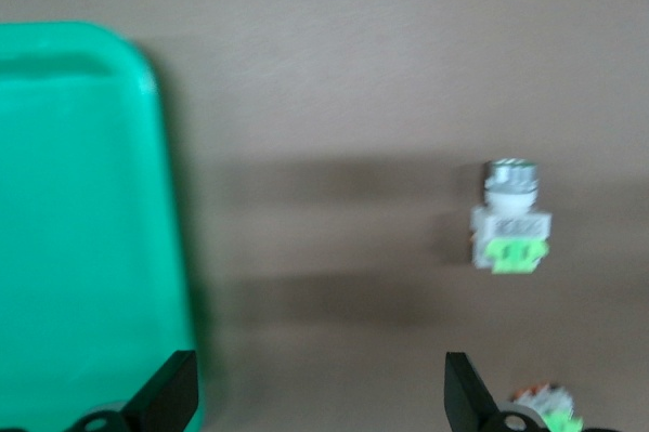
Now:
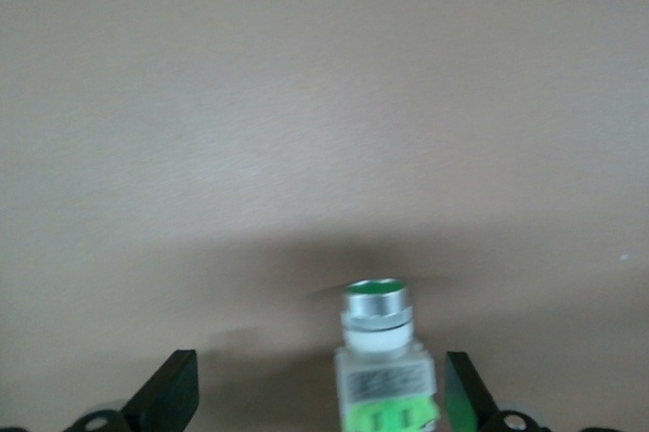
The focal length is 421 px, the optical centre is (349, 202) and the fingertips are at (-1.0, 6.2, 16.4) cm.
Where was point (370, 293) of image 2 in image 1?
[513, 167]
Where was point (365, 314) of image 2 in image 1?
[507, 180]
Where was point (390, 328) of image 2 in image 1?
[522, 193]
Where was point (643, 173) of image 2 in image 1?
out of view
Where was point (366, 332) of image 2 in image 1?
[504, 194]
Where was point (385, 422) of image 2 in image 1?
[511, 253]
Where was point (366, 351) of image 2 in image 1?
[504, 206]
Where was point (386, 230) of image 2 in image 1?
[521, 124]
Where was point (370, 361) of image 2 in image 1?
[506, 212]
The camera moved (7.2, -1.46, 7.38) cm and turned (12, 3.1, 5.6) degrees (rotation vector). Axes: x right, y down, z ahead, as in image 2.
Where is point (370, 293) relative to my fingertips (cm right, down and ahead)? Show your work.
In image 1: (513, 167)
Lens distortion: small
With the camera's turn undone = (513, 167) rotated by (-12, -3.1, -5.6) degrees = (488, 241)
Disparity in x = 488 - 370 = 118 px
Pixels from centre = 488 - 349 = 139 px
Depth = (focal length * move right - pixels from centre * move ahead) / disparity = (421 * 7.2 - 139 * 7.38) / 118 = (3031.2 - 1025.82) / 118 = 2005.38 / 118 = 17.0 cm
Right of the camera = (x - centre x) * depth / focal length = (370 - 349) * 17.0 / 421 = 0.8 cm
Down from the camera = (y - centre y) * depth / focal length = (293 - 202) * 17.0 / 421 = 3.7 cm
Offset = (right, down, depth) - fingertips = (0.8, 3.7, 17.0) - (-1.0, 6.2, 16.4) = (1.8, -2.5, 0.6) cm
Between the fingers? no
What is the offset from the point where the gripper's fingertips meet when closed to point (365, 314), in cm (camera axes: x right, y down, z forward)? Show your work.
In image 1: (507, 180)
Lens distortion: small
With the camera's turn undone = (507, 180) rotated by (-12, -3.1, -5.6) degrees = (484, 254)
Disparity in x = 484 - 365 = 119 px
Pixels from centre = 484 - 349 = 135 px
Depth = (focal length * move right - pixels from centre * move ahead) / disparity = (421 * 7.2 - 135 * 7.38) / 119 = (3031.2 - 996.3) / 119 = 2034.9 / 119 = 17.1 cm
Right of the camera = (x - centre x) * depth / focal length = (365 - 349) * 17.1 / 421 = 0.6 cm
Down from the camera = (y - centre y) * depth / focal length = (314 - 202) * 17.1 / 421 = 4.5 cm
Offset = (right, down, depth) - fingertips = (0.6, 4.5, 17.1) - (-1.0, 6.2, 16.4) = (1.6, -1.7, 0.7) cm
Between the fingers? maybe
